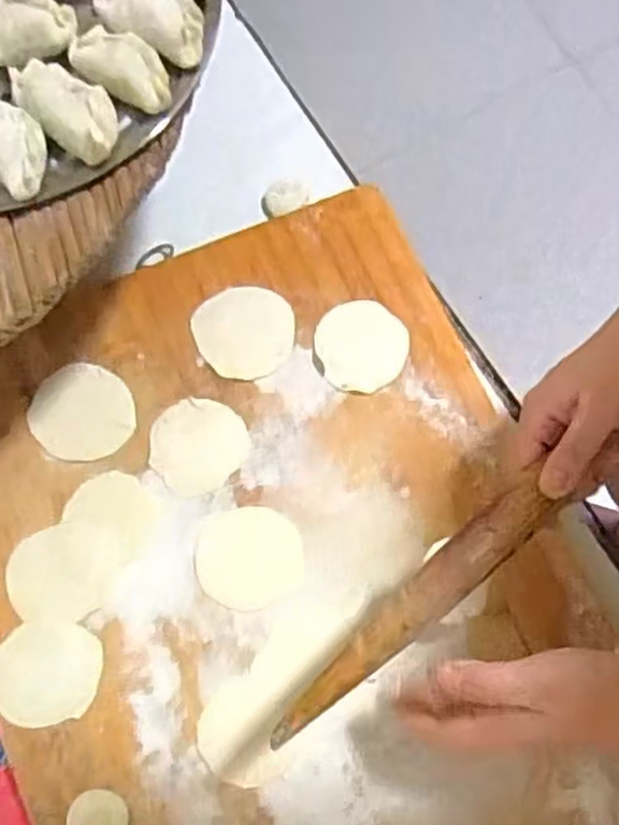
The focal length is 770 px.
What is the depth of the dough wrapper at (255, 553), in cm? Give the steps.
Edges: (193, 559), (304, 559)
Real span ≈ 7.1 cm
Apparent span = 304 − 193 = 111 px
Distance = focal length × real span / apparent span = 770 × 7.1 / 111 = 49.3 cm
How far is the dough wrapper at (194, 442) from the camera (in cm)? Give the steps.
Edges: (149, 448), (251, 448)
Real span ≈ 6.8 cm
Apparent span = 251 − 149 = 102 px
Distance = focal length × real span / apparent span = 770 × 6.8 / 102 = 51.3 cm
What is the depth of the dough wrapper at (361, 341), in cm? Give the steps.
Edges: (312, 347), (410, 347)
Real span ≈ 6.6 cm
Apparent span = 410 − 312 = 98 px
Distance = focal length × real span / apparent span = 770 × 6.6 / 98 = 51.9 cm
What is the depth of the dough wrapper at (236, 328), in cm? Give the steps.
Edges: (191, 334), (295, 334)
Real span ≈ 7.1 cm
Apparent span = 295 − 191 = 104 px
Distance = focal length × real span / apparent span = 770 × 7.1 / 104 = 52.6 cm
